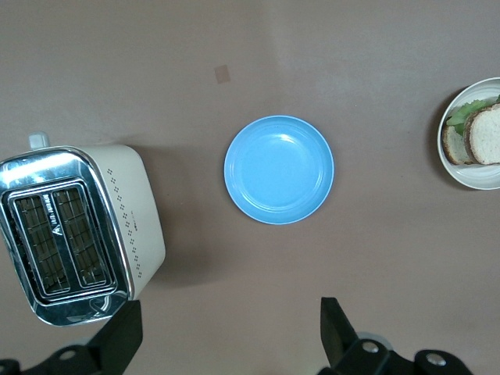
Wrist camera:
Depth reading at the bread slice at <481, 133>, in cm? Digits only.
50.3
Looking at the picture, what's the actual width of the blue plate, in cm? Digits only.
19.8
In terms of distance to the camera, which is greater: the toaster or the blue plate?
blue plate
